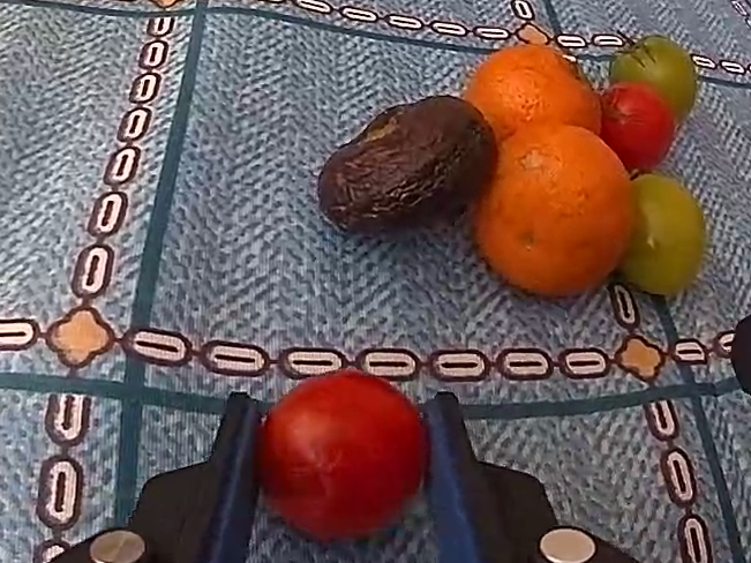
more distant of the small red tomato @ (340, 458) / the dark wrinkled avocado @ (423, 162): the dark wrinkled avocado
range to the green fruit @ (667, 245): 16 centimeters
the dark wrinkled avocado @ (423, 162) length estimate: 4 centimeters
